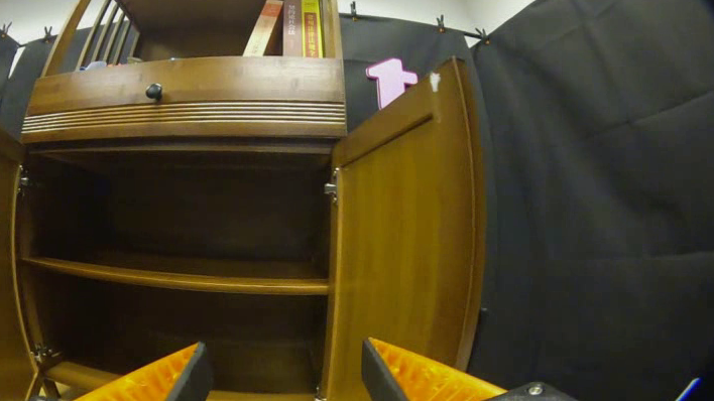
So how far away from us is point column 548, row 159 in this picture? Answer in a sentence.

The photo places point column 548, row 159 at a depth of 98.8 cm.

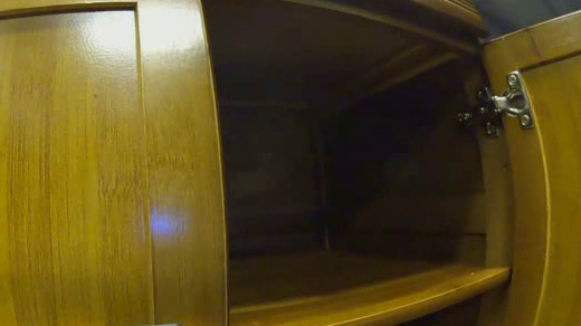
So how far away from us is point column 231, row 144 in this picture? Answer in a sentence.

The photo places point column 231, row 144 at a depth of 52.8 cm.

